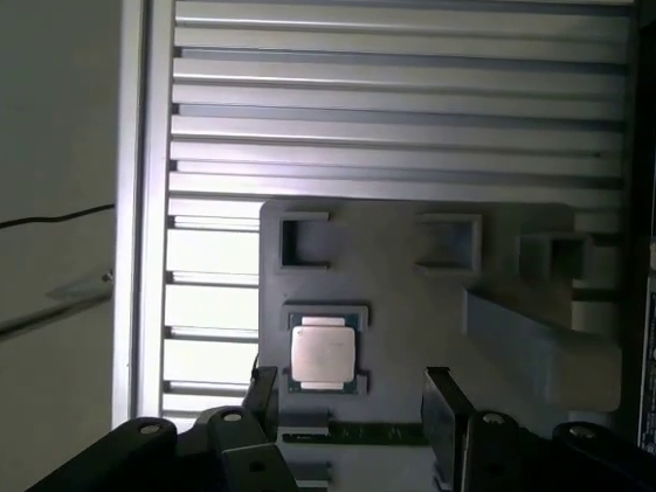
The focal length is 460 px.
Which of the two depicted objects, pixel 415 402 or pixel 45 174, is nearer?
pixel 415 402

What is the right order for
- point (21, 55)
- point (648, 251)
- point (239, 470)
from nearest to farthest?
1. point (239, 470)
2. point (648, 251)
3. point (21, 55)

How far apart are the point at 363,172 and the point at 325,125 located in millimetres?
42

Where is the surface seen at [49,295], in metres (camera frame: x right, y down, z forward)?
(-0.711, 0.126, 1.155)

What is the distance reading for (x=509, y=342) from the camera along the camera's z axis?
241 millimetres

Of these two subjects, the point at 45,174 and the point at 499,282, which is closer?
the point at 499,282

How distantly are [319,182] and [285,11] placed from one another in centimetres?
12.2

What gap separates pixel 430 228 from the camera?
0.319m

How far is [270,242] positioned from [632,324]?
0.826 ft

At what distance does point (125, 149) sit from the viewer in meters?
0.320

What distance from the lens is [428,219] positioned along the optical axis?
0.285m

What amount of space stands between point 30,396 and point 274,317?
1.160 m

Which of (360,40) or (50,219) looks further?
(50,219)

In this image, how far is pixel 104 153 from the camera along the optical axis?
114.8cm

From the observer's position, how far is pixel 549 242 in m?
0.282

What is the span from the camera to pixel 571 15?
0.319 meters

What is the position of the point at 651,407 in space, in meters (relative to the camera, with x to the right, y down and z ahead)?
(0.216, 0.108, 0.312)

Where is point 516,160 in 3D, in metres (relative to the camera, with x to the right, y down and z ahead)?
(0.131, -0.060, 0.324)

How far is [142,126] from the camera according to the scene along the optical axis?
12.70 inches

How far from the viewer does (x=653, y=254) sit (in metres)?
0.305

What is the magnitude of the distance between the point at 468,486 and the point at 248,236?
10.14 inches

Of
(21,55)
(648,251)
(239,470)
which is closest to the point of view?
(239,470)

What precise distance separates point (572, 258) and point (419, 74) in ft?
0.520
